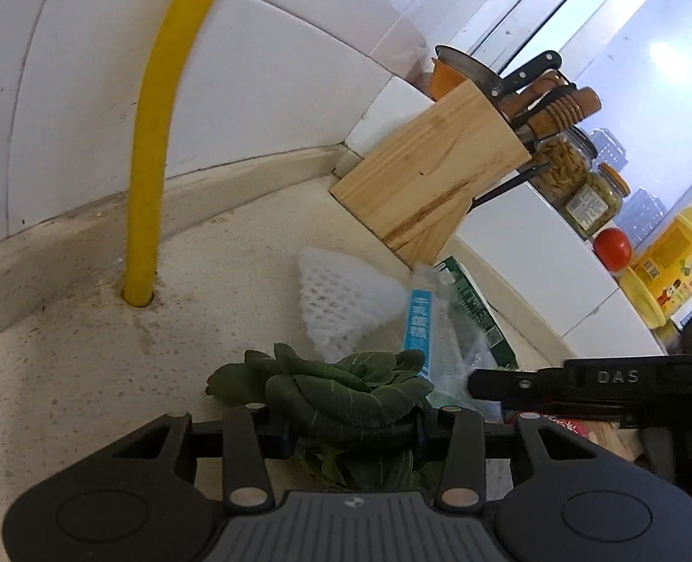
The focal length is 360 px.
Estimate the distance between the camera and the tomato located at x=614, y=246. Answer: Roughly 43.8 centimeters.
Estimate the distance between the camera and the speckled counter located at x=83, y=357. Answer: Roughly 14.0 centimeters.
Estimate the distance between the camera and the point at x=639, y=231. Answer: Roughly 49.9 centimeters.
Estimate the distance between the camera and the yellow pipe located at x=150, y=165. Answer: Roughly 14.5 centimeters.
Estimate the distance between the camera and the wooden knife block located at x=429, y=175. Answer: Roughly 38.0 centimeters.
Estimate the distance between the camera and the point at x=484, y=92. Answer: Roughly 33.6 centimeters.
